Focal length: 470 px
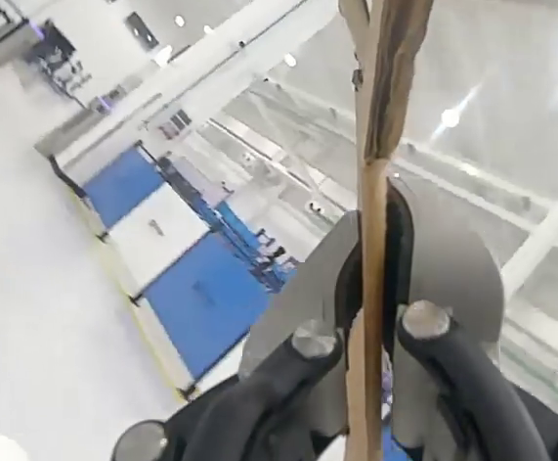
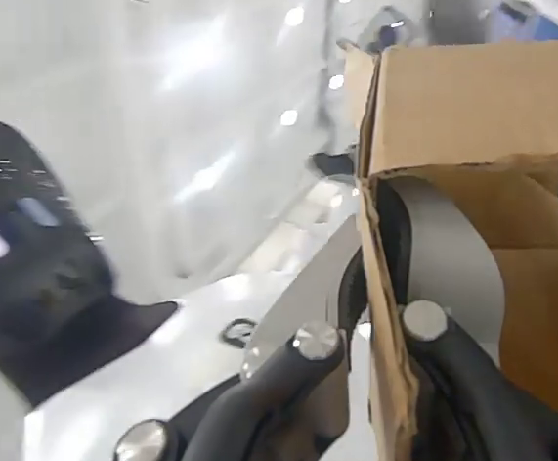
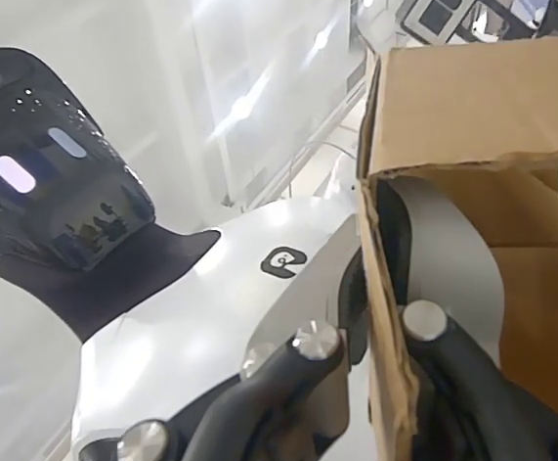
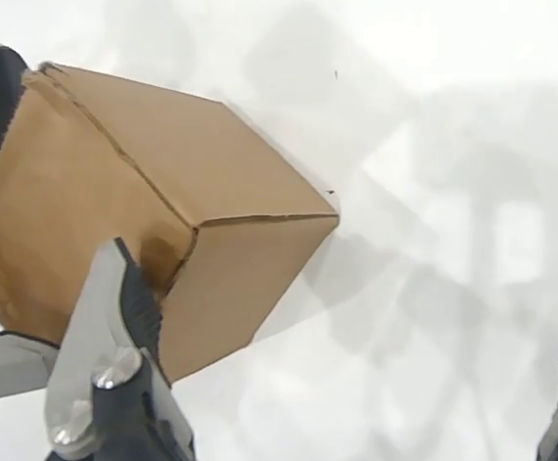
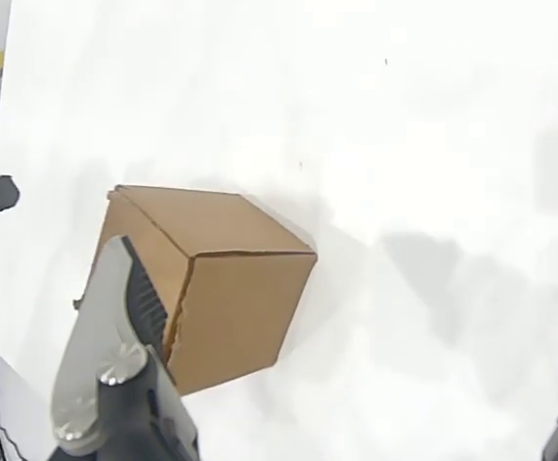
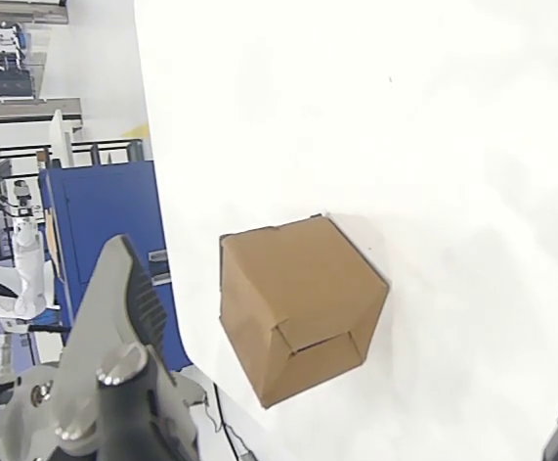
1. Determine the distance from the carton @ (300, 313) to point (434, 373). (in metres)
0.09 metres
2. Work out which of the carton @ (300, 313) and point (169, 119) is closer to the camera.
the carton @ (300, 313)
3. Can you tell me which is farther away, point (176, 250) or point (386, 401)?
point (176, 250)
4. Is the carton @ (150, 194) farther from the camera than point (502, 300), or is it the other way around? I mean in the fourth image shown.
point (502, 300)
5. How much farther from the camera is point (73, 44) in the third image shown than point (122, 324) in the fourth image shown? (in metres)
3.47 metres
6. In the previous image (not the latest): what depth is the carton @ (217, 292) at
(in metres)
0.23 metres
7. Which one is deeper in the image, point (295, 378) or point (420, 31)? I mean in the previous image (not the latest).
point (295, 378)
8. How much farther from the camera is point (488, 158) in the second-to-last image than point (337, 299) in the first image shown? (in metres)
0.10 metres
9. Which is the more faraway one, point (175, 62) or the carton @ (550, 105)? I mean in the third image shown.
point (175, 62)
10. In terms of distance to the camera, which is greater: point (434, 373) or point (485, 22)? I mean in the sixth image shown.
point (434, 373)
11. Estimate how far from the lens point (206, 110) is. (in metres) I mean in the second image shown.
4.72 metres
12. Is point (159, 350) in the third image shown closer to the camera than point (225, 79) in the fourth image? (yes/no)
no
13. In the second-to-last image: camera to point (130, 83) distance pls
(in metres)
0.42 metres
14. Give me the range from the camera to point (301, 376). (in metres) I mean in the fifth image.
0.28 metres
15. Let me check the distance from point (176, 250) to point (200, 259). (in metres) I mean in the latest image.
0.12 metres
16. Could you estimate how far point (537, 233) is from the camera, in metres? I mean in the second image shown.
0.16 metres
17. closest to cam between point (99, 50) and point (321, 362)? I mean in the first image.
point (321, 362)
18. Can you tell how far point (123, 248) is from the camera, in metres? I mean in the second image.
4.48 metres
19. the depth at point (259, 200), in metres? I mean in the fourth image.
0.16 metres
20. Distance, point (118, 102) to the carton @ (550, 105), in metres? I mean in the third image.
4.21 metres
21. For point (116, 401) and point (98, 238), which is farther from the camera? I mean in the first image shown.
point (98, 238)
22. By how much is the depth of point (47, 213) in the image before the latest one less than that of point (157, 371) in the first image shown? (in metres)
3.76 metres
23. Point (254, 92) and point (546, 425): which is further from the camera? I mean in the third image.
point (254, 92)
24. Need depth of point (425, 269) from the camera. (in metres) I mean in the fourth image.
0.17 metres
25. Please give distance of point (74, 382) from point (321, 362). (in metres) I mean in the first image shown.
3.23 metres
